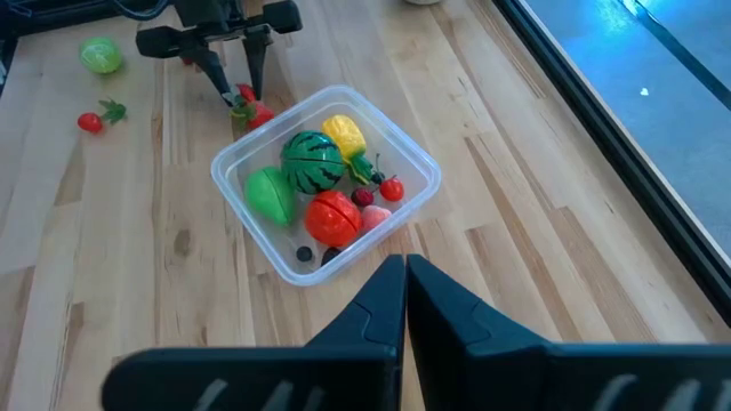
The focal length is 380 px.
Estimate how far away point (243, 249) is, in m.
0.39
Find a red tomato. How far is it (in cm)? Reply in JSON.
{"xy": [89, 123], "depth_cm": 45.2}
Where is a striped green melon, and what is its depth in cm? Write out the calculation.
Position in the image: (313, 166)
Edges: (297, 134), (325, 190)
Size in pixels = √((325 − 297)² + (190 − 134)²) = 63 px
Real size ≈ 6.4 cm
Distance from the camera = focal length × real size / size in pixels = 380 × 6.4 / 63 = 38.6 cm
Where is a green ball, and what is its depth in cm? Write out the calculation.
Position in the image: (99, 55)
Edges: (101, 37), (101, 73)
Size in pixels = 73 − 37 = 36 px
Real size ≈ 4.8 cm
Distance from the camera = focal length × real size / size in pixels = 380 × 4.8 / 36 = 50.7 cm
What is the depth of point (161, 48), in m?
0.41
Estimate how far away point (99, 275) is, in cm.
37.8
